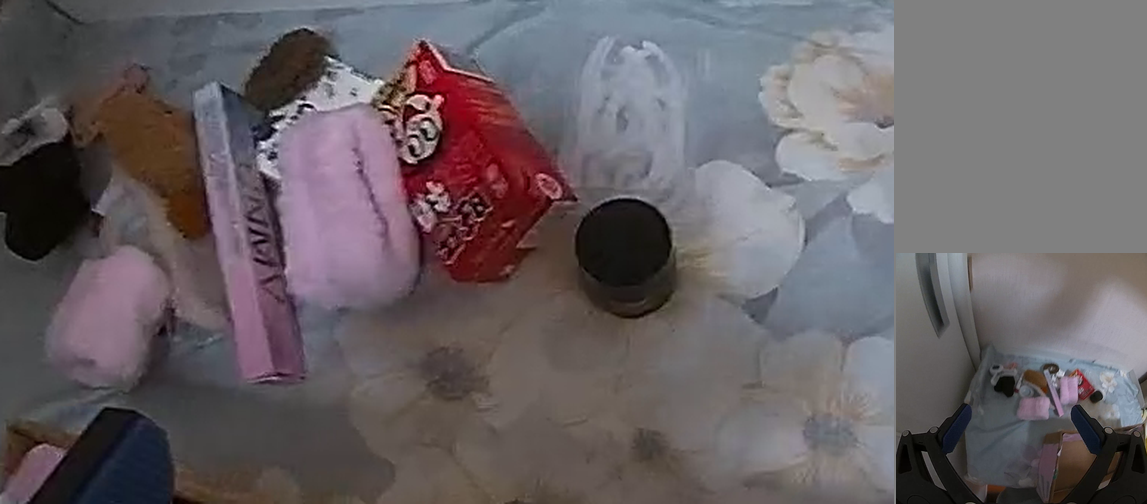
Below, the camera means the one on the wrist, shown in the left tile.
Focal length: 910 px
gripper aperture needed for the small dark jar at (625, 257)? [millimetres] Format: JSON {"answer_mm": 34}
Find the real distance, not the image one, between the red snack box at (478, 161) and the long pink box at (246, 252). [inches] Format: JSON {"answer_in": 4}
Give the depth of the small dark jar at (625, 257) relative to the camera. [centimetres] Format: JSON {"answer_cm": 31}
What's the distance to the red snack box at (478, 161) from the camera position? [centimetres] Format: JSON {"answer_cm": 32}
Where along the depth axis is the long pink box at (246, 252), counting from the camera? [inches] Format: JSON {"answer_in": 13}
